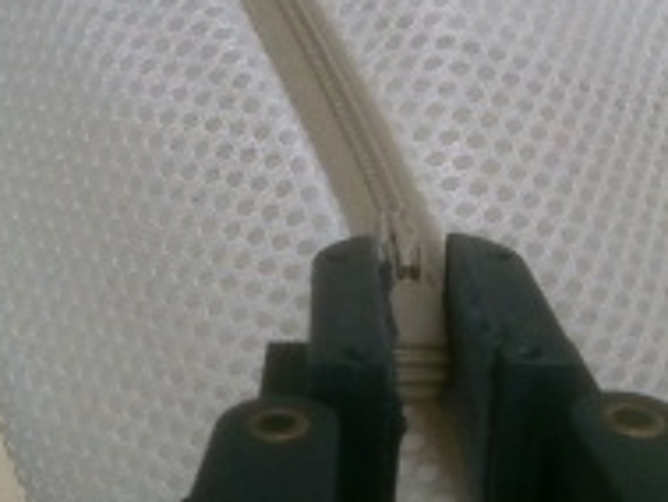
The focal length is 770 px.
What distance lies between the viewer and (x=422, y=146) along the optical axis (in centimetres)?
11.6

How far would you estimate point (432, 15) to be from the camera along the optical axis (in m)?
0.14

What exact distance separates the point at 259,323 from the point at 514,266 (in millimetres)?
33

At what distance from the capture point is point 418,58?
12.8 cm

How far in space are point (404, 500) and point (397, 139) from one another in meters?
0.05

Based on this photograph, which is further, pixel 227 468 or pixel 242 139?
pixel 242 139

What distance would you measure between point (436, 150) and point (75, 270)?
5.7 cm

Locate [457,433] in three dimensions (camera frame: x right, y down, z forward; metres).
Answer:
(0.014, 0.021, 0.089)

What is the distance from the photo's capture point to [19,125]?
5.02 inches

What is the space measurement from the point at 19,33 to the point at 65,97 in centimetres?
1.8

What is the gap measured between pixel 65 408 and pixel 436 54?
81 mm

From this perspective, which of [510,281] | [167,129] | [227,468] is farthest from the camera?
[167,129]

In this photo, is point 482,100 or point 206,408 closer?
point 206,408

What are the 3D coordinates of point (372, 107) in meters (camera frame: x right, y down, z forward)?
(0.006, -0.022, 0.120)

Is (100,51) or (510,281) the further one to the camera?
(100,51)

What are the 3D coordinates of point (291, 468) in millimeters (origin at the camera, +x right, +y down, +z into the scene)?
(-3, 18, 63)

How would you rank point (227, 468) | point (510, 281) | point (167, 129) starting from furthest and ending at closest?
point (167, 129) → point (510, 281) → point (227, 468)

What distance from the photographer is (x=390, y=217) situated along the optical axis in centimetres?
10.5

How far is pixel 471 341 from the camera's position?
0.08 metres

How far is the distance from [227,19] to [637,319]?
0.08 metres

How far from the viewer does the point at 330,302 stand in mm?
84

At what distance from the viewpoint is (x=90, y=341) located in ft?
0.37

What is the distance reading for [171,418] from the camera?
101 mm
